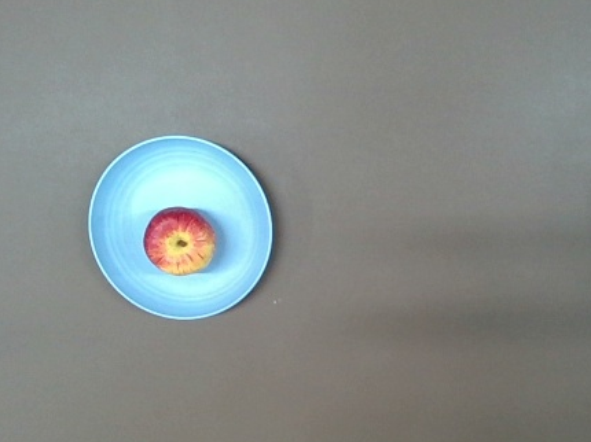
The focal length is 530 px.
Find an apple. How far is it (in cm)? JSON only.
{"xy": [179, 236], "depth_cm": 53.9}
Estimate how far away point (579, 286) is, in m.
0.615
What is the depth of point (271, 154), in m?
0.581
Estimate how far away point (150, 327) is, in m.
0.623
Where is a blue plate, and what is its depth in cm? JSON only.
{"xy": [176, 170], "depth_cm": 58.0}
